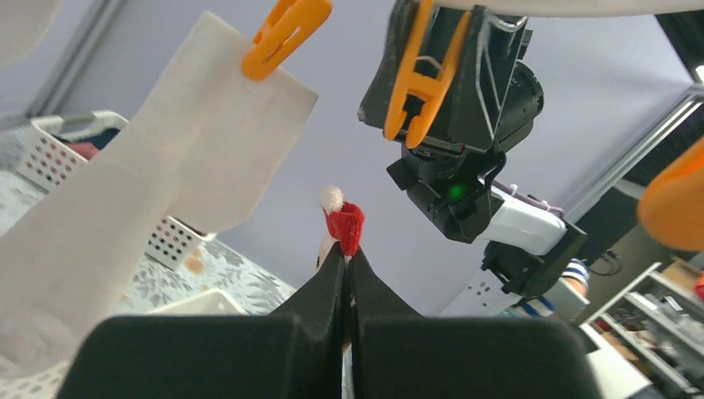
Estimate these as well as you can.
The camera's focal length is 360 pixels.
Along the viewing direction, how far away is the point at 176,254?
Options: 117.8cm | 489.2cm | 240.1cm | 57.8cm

57.8cm

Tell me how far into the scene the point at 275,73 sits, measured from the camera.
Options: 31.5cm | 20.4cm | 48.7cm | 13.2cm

20.4cm

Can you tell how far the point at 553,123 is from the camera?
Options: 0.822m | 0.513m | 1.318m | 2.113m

0.822m

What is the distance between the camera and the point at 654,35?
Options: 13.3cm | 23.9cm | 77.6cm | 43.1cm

77.6cm

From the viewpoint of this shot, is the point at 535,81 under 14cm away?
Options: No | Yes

No

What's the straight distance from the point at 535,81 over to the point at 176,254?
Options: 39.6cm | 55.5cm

55.5cm

